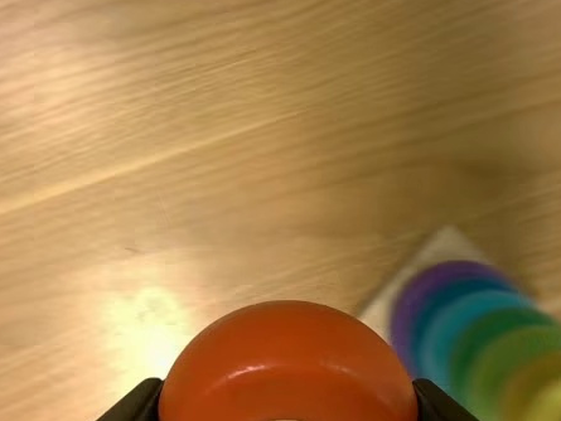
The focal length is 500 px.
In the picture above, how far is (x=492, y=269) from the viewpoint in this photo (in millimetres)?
264

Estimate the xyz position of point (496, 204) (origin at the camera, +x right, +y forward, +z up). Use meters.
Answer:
(0.130, 0.297, 0.003)

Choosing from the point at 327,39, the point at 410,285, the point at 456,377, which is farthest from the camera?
the point at 327,39

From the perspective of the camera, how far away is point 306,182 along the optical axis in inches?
11.47

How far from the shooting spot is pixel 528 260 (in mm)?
299

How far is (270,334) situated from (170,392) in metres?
0.020

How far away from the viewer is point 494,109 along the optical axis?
0.293 m

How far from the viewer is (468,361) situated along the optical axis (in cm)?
19.8

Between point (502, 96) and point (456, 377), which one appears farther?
point (502, 96)

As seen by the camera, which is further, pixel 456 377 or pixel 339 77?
pixel 339 77

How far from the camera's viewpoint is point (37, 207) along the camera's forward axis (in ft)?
0.937

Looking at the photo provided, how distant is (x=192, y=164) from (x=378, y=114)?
0.368 feet

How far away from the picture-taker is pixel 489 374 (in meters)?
0.184

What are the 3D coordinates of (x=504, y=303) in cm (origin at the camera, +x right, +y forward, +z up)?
(9.9, 21.5, -4.1)

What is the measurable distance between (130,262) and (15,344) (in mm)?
86

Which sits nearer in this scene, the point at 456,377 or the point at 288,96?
the point at 456,377

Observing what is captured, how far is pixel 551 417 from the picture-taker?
0.161 metres

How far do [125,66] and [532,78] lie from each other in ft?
0.774

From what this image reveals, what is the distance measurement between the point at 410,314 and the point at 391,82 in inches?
5.24

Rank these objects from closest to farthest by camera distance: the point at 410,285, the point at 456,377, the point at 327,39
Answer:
1. the point at 456,377
2. the point at 410,285
3. the point at 327,39

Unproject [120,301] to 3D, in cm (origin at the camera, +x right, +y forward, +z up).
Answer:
(-9.5, 29.1, -5.5)

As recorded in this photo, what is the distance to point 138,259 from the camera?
0.290 metres

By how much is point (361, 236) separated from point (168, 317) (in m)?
0.125
